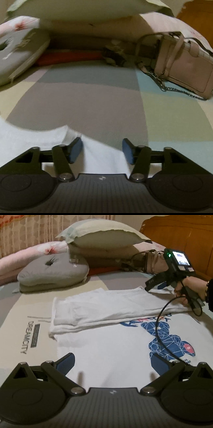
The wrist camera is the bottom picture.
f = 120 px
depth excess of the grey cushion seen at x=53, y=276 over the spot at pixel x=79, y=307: 0.090 m
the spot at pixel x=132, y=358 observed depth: 0.185 m
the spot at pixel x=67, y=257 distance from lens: 0.499 m
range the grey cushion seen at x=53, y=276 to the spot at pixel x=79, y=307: 0.196 m
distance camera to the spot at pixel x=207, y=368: 0.064 m
